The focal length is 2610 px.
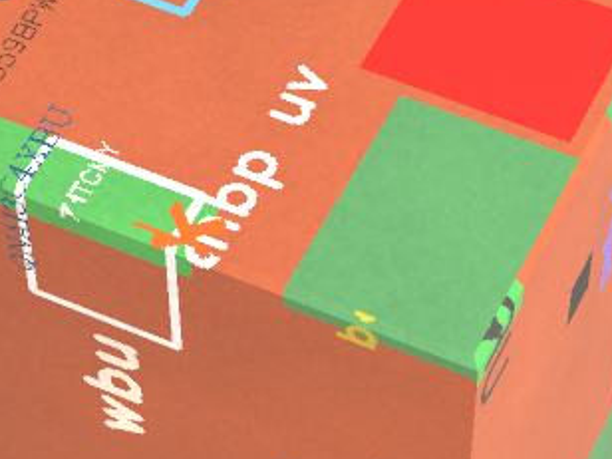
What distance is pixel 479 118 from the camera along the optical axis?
0.229 m

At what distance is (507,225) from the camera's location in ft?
0.729

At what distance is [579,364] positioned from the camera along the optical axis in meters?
0.260

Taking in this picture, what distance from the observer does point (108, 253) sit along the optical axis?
226 mm

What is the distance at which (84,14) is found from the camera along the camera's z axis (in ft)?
0.778
